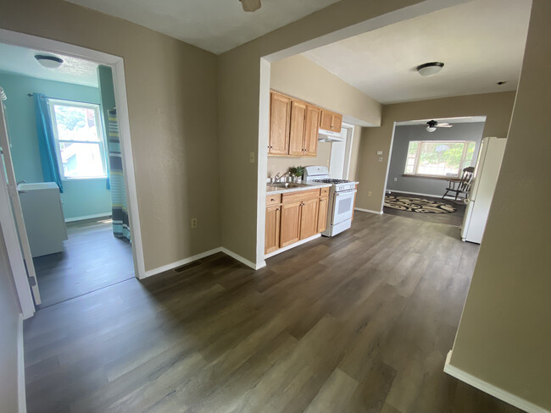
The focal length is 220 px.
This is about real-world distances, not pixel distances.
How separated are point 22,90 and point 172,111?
3.40 metres

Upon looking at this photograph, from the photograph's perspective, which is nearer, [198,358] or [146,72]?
[198,358]

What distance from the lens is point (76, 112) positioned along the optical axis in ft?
13.8

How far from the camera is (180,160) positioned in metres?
2.49

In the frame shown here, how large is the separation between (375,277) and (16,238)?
3397 millimetres

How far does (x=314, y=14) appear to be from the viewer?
67.4 inches

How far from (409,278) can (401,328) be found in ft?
3.09

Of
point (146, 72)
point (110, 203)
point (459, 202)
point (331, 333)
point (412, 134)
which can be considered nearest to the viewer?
point (331, 333)

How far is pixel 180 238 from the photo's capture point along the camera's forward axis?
2656mm

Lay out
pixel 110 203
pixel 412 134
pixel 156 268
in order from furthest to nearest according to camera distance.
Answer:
1. pixel 412 134
2. pixel 110 203
3. pixel 156 268

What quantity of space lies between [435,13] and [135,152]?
3.01 meters

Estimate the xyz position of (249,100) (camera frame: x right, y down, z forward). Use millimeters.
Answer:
(-277, -1142, 2352)

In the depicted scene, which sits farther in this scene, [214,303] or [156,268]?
[156,268]

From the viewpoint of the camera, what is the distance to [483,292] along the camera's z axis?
1.31 metres

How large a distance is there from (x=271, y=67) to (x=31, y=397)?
11.0 ft

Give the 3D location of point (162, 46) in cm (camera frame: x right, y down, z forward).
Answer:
(-112, -159, 216)

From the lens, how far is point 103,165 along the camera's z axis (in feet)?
14.9

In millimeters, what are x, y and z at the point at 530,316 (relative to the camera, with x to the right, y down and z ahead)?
(1392, 604, 1197)

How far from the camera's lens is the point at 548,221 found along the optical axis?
1.10m

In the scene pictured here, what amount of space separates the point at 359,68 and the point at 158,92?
2.76 metres

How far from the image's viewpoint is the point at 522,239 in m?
1.18

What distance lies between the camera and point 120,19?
1.90 meters

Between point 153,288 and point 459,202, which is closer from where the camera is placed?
point 153,288
